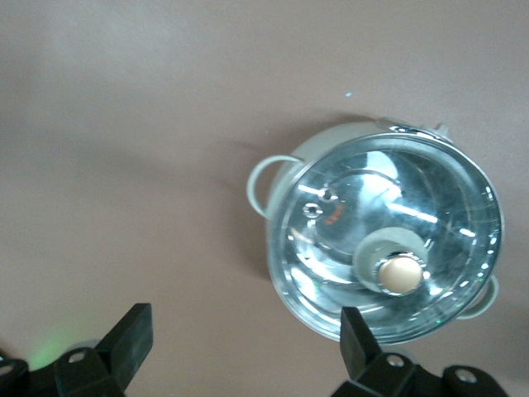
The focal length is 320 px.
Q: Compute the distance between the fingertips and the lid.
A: approximately 18.4 cm
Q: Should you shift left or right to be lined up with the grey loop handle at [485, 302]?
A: right
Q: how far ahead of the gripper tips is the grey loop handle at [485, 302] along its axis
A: approximately 19.8 cm
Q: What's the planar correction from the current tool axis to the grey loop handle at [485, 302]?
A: right 26.2 cm and down 7.1 cm
